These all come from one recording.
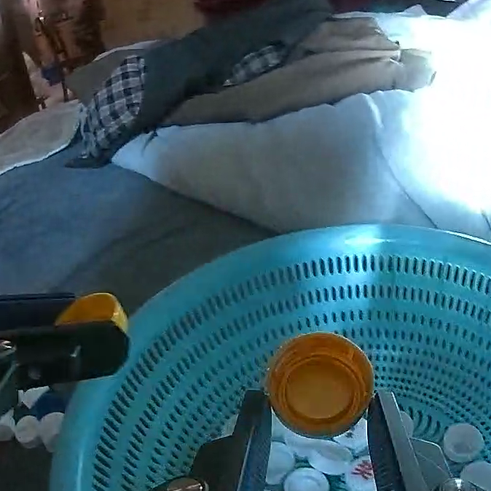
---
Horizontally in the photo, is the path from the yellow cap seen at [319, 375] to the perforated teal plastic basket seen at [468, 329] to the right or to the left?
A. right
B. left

A. right

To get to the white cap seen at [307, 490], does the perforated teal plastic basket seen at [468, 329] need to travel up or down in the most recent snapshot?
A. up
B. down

B. down

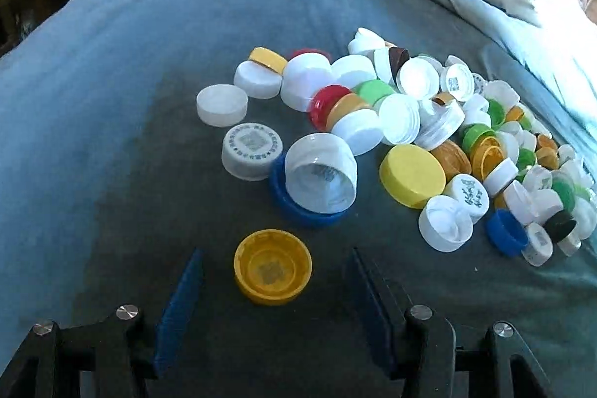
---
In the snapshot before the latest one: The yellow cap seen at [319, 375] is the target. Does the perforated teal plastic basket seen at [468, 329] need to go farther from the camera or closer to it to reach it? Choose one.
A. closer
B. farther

A. closer

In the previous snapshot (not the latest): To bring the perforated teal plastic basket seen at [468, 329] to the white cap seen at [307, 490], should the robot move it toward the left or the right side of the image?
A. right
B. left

B. left

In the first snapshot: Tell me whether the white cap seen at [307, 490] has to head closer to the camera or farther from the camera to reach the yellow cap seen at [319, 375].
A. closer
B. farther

A. closer

